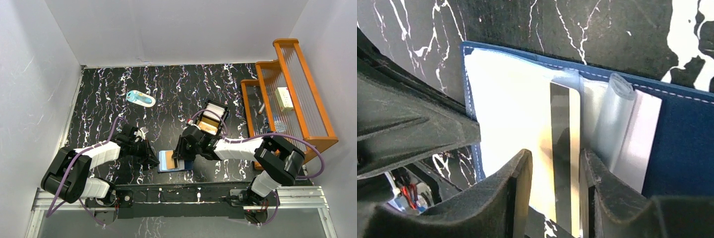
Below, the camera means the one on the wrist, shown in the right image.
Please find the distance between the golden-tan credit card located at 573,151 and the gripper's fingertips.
10 mm

